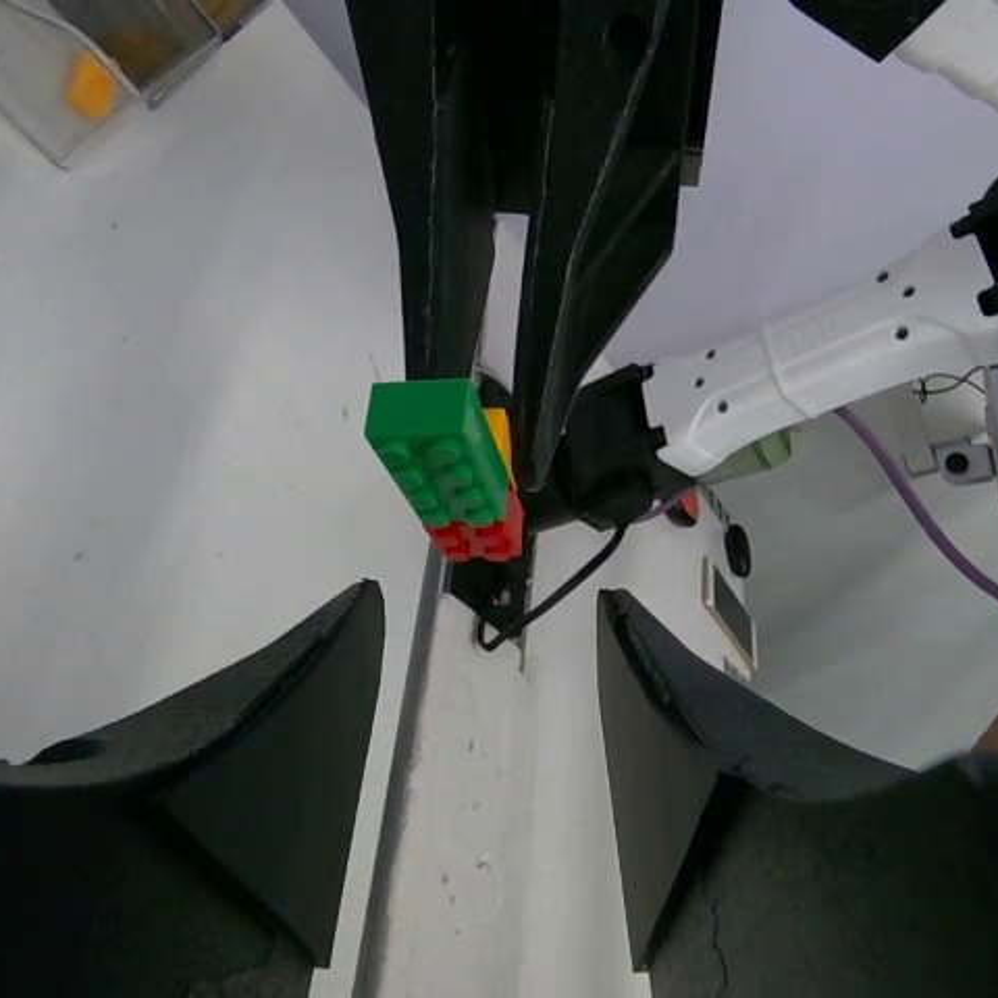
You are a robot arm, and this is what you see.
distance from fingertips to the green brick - 4.2 centimetres.
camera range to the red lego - 15.1 centimetres.
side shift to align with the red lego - Left 0.4 centimetres.
